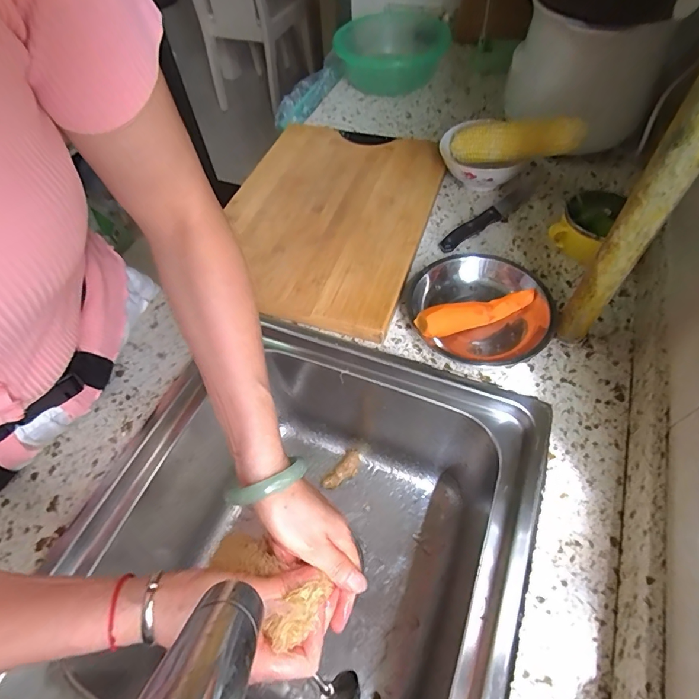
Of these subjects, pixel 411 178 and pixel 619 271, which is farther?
pixel 411 178

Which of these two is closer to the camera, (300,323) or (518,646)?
(518,646)

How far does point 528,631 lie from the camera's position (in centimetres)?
34.3

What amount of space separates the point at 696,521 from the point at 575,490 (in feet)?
0.327

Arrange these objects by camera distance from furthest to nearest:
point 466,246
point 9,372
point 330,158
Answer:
point 330,158, point 466,246, point 9,372

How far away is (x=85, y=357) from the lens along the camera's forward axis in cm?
40.6

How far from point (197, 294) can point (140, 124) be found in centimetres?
12.0

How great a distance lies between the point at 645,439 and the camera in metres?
0.388

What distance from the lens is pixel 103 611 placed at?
267mm

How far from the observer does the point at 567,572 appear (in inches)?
14.31

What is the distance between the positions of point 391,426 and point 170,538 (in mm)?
308

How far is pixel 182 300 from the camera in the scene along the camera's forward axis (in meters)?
0.344

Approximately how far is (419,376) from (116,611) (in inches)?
13.36

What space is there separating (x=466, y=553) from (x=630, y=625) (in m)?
0.236

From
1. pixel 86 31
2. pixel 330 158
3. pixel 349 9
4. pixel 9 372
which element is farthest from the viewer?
pixel 349 9

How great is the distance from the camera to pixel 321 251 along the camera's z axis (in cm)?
56.8

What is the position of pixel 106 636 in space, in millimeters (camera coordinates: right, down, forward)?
(-152, 179, 265)

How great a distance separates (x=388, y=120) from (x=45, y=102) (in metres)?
0.666

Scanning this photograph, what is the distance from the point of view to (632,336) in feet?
1.602

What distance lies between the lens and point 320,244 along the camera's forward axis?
57.7 cm

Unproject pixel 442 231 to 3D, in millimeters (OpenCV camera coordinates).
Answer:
(134, -170, 612)

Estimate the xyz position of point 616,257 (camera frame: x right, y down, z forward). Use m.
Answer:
(0.237, -0.081, 0.376)

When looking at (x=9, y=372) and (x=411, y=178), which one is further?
(x=411, y=178)
